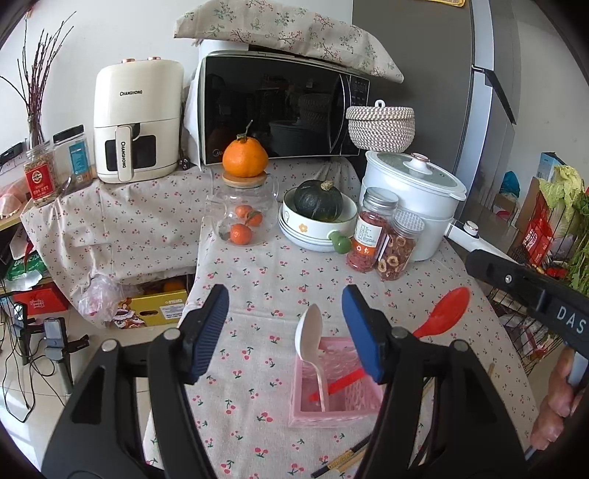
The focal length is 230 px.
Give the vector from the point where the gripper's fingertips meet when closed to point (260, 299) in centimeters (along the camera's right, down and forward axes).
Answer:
(-3.5, 6.6, 19.5)

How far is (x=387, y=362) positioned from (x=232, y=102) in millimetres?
479

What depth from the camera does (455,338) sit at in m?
0.263

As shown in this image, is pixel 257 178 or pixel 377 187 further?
pixel 257 178

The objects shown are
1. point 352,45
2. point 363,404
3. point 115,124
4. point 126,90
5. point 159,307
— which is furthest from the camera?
point 159,307

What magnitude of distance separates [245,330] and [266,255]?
15.6 cm

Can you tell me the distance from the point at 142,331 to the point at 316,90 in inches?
31.86

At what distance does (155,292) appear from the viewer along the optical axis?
0.534 metres

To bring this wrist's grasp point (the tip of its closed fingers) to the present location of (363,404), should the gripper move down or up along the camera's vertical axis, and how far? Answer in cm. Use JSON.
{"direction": "down", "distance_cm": 12.4}

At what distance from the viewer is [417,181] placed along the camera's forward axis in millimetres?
322

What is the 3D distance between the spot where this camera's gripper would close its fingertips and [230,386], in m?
0.176

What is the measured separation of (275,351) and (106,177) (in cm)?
50.8

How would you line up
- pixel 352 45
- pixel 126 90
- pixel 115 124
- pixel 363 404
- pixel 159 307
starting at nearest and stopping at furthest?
pixel 363 404 < pixel 126 90 < pixel 115 124 < pixel 352 45 < pixel 159 307

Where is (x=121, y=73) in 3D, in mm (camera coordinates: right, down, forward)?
(-342, -330, 290)

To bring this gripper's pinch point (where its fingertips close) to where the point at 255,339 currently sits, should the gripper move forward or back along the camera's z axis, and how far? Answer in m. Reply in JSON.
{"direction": "forward", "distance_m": 0.139}

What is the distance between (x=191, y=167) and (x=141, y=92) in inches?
9.19

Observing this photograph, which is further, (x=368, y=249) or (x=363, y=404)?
(x=368, y=249)

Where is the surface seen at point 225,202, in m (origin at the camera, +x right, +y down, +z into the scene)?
(-0.104, -0.052, 0.388)

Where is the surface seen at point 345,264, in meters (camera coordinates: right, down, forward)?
(0.114, 0.061, 0.409)

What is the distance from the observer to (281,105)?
45.4cm

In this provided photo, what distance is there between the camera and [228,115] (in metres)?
0.413

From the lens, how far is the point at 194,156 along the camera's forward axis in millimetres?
503

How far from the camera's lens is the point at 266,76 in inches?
15.65

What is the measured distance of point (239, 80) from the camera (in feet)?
1.241

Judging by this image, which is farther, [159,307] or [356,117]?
[159,307]

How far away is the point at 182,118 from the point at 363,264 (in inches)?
21.11

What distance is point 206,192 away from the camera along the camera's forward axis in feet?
1.709
